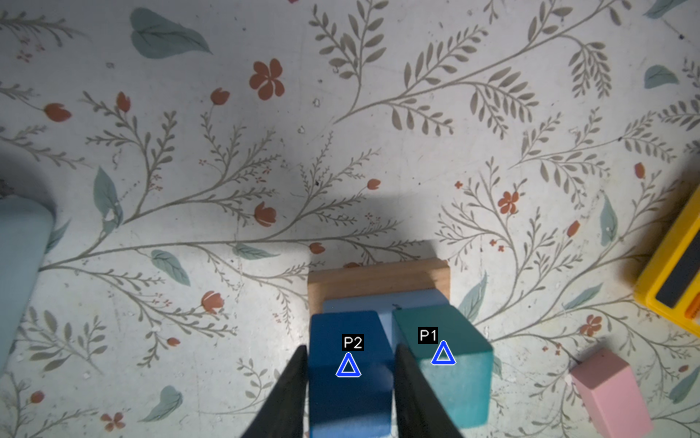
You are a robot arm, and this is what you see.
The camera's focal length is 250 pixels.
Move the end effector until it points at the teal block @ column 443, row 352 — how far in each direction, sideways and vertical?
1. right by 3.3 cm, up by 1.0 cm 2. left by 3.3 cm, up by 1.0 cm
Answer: 1.
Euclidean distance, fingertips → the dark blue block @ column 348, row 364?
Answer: 1.4 cm
